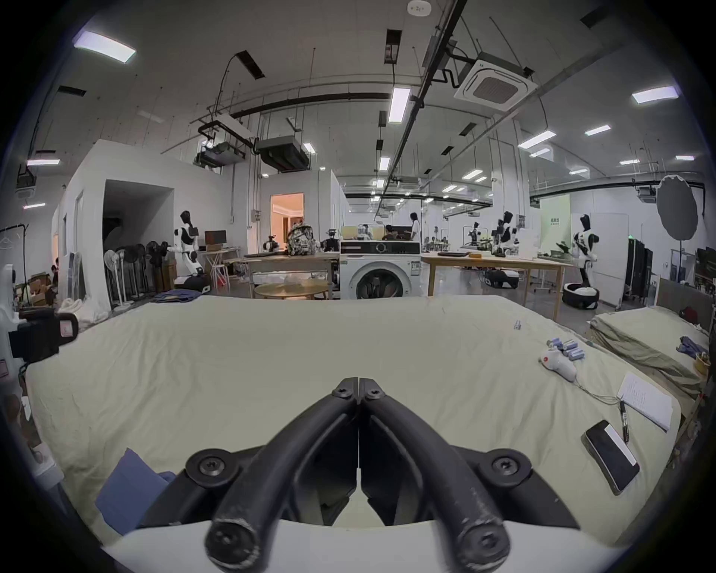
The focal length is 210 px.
**distance from camera to the spot at (209, 201)? Roughly is fine.**
4.6 m

**Could you estimate how far the spot at (369, 165) is from the camera? Roughly is fine.**
7.4 m

**The spot at (182, 246) — depth? Roughly is fine.**
2.9 m

**How far do you reckon the spot at (182, 246) is from the spot at (424, 406)? Roughly is fine.**
4.3 m

**I'd like to know the distance between the spot at (369, 165) and the spot at (241, 130). Roughly is fine.**
5.2 m

**am i right that the spot at (367, 280) is further from camera than the spot at (241, 130)
Write 1 for yes and 0 for no.**
0

